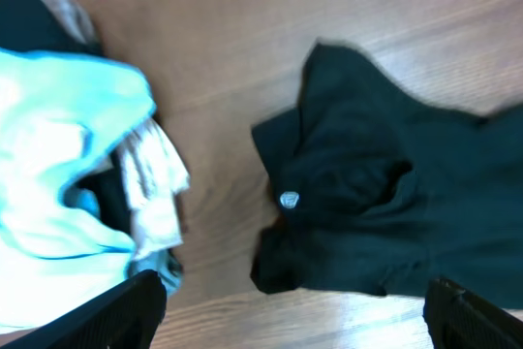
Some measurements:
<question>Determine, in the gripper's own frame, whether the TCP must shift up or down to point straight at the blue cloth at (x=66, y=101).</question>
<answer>In the end effector's frame, pointing straight at the blue cloth at (x=66, y=101) requires the gripper to move up.</answer>
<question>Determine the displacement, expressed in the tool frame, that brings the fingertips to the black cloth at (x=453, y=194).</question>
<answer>Move 162 mm right, 86 mm down and 208 mm forward.</answer>
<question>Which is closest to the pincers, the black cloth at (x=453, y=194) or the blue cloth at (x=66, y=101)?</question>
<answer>Go with the blue cloth.</answer>
